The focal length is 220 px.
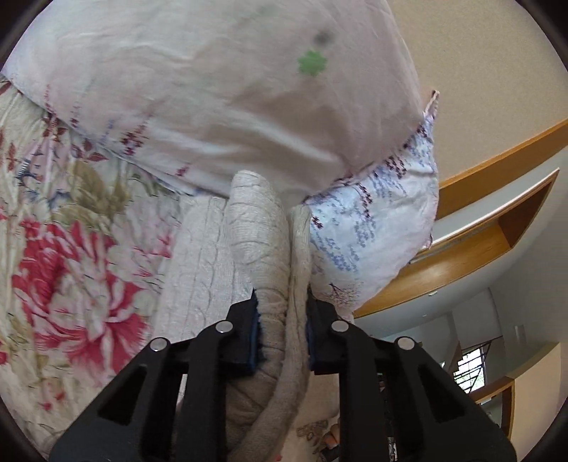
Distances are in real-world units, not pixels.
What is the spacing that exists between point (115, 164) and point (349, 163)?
0.274 m

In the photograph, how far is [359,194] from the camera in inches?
12.31

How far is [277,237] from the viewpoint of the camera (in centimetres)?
11.8

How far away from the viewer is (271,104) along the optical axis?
5.80 inches

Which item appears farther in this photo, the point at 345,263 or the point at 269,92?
the point at 345,263

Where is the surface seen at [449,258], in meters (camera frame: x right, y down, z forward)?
(1.349, 0.215, 1.377)

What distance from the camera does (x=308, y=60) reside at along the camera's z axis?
123 millimetres

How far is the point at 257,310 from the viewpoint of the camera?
0.094 metres

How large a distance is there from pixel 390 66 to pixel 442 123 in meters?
0.278

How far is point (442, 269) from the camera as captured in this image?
1393 mm

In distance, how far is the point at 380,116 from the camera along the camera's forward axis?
0.195 metres

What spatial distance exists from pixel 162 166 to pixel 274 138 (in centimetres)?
10.6

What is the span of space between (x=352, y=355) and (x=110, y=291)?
0.171m

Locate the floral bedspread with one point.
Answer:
(71,249)

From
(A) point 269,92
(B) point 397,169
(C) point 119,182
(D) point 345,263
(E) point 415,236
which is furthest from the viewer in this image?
(E) point 415,236

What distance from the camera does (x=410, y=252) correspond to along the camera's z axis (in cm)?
46.5

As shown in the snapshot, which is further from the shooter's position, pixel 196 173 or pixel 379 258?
pixel 379 258

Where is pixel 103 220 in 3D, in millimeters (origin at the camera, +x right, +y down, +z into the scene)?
(-153, -10, 140)
